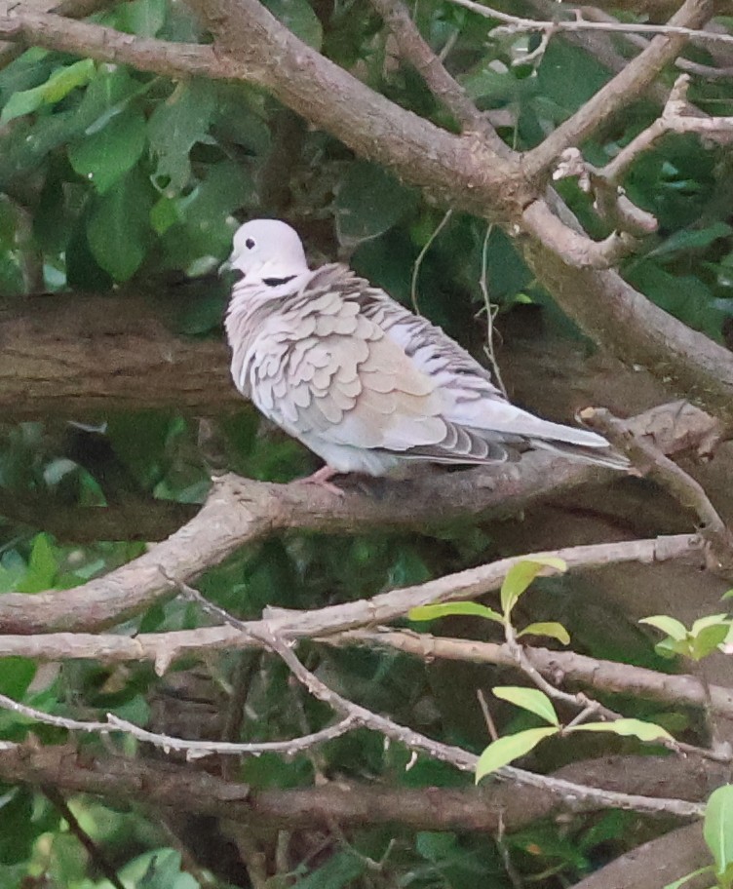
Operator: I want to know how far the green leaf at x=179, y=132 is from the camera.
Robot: 1200 millimeters.
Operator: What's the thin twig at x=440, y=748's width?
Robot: 8 millimeters.
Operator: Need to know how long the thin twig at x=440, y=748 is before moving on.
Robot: 316 millimeters.
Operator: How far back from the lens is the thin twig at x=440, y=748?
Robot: 924 millimeters.
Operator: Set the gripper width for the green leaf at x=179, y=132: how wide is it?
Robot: 44 millimeters.
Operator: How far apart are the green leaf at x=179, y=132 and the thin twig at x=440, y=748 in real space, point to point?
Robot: 518 millimeters.
